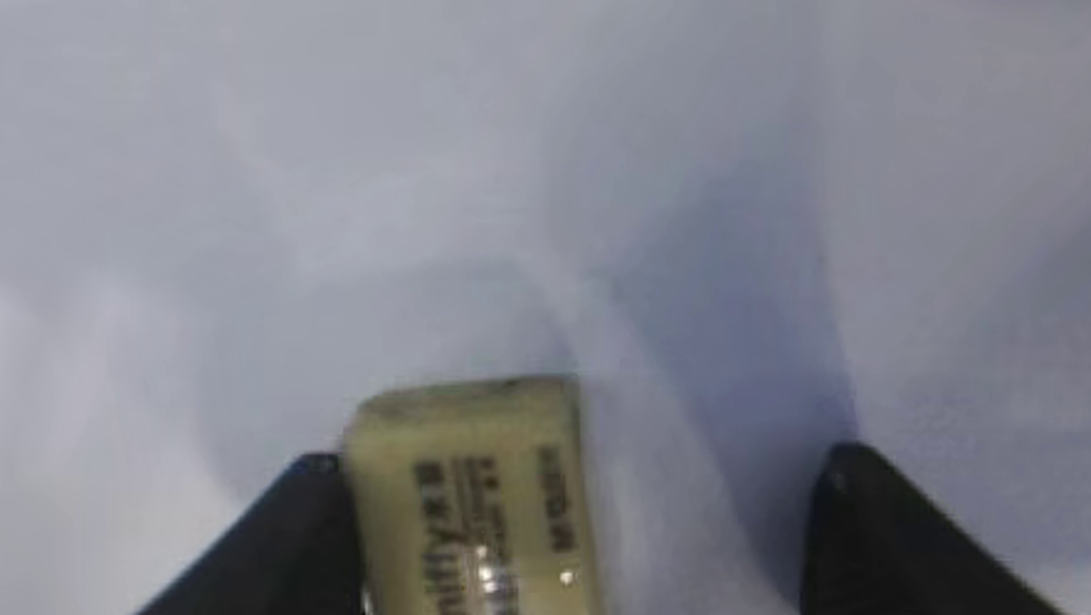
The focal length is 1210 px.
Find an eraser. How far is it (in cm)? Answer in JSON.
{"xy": [467, 480], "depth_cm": 11.2}
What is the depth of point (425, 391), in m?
0.121
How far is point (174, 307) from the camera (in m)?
0.123
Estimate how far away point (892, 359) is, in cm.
11.7
